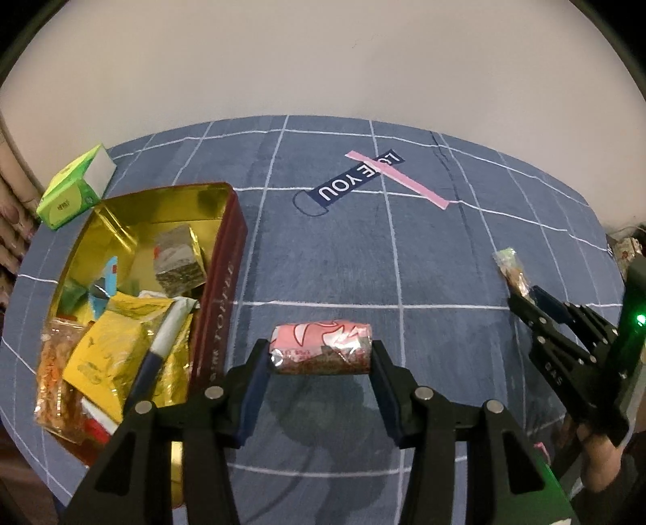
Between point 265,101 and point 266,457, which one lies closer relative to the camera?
point 266,457

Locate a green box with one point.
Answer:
(73, 190)

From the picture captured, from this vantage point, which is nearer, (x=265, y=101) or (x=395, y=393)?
(x=395, y=393)

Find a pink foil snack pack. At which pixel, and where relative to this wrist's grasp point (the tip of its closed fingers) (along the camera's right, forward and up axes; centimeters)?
(321, 343), offset (0.1, -2.4, 0.6)

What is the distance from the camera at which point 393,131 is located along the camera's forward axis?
0.309 metres

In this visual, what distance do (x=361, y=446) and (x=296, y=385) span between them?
0.063 m

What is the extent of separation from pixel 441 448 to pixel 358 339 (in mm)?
64

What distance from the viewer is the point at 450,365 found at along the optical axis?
162mm

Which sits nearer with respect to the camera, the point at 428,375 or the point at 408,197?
the point at 428,375

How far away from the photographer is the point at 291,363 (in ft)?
0.344

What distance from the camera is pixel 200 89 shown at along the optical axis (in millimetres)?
272

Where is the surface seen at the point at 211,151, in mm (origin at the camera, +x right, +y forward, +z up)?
(-144, 280, 172)

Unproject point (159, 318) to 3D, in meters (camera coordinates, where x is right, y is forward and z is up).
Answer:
(-0.109, 0.143, -0.027)

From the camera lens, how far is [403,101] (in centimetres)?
28.9

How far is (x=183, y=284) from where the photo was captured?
0.532 ft

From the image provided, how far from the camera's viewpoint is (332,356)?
0.105m

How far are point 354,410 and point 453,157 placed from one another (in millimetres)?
343

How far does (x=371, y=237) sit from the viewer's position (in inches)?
8.47

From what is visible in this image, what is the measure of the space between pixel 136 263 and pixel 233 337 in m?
0.134
